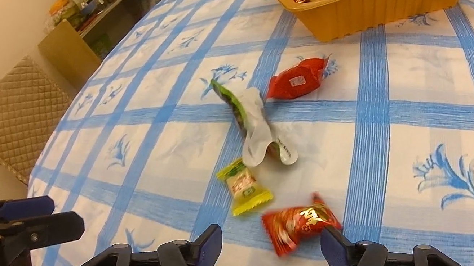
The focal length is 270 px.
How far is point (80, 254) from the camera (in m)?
0.24
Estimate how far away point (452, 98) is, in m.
0.20
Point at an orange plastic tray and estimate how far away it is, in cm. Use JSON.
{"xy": [354, 10], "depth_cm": 24.5}
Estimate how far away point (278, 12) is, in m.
0.36
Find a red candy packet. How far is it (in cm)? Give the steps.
Pixel: (286, 226)
Edges: (269, 236), (329, 209)
Span in pixels = √((329 - 269)² + (236 - 209)²) = 66 px
Actual span ≈ 4.5 cm
Depth = focal length × actual span / span in pixels = 270 × 4.5 / 66 = 18.4 cm
